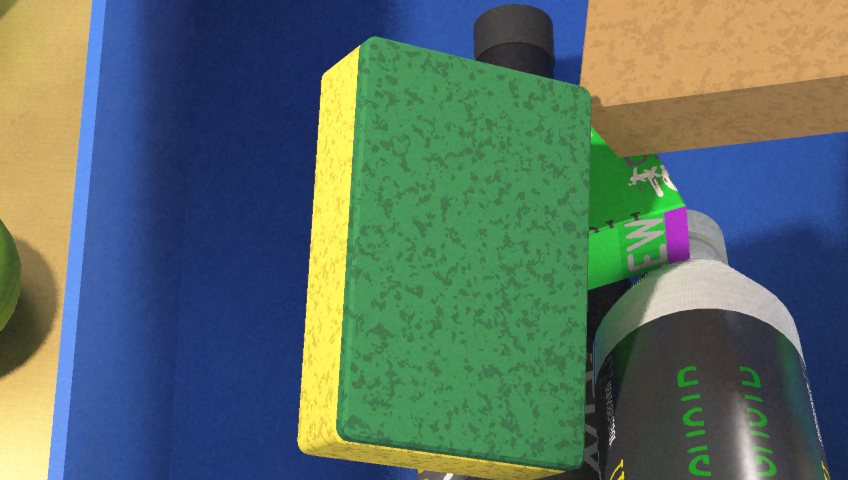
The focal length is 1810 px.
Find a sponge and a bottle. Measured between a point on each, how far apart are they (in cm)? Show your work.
Sponge: at (447, 267), depth: about 49.7 cm
Bottle: at (703, 377), depth: about 50.4 cm
Difference across the image: about 7.8 cm
Depth difference = 50.4 - 49.7 = 0.7 cm
Total distance = sqrt(difference across the image^2 + depth difference^2) = sqrt(7.8^2 + 0.7^2) = 7.8 cm
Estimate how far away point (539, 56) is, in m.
0.66
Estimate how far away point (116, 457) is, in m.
0.54
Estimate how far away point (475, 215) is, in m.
0.51
